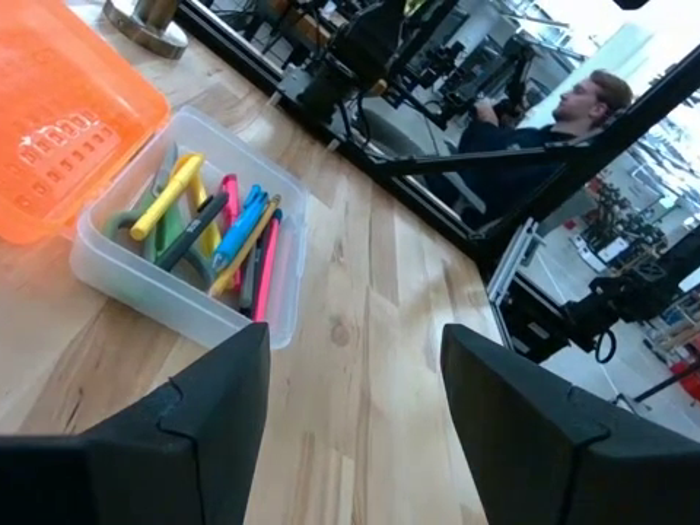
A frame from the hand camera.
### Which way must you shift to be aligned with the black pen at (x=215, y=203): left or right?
left

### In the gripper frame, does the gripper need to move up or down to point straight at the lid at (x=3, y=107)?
up

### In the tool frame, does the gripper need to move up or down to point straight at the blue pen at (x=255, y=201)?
down

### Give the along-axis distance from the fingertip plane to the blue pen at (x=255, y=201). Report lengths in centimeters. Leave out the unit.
28.3

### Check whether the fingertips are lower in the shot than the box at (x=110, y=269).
Yes.

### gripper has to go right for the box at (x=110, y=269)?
No.

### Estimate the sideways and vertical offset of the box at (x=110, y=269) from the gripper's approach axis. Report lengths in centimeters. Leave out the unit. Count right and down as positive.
-11.7, 2.7

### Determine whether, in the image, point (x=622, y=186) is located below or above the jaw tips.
Above.

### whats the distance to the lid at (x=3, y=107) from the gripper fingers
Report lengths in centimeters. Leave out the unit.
30.1

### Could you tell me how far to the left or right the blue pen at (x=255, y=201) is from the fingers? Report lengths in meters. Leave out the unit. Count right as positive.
-0.063

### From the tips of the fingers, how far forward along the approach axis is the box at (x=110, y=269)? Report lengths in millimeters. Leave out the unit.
127

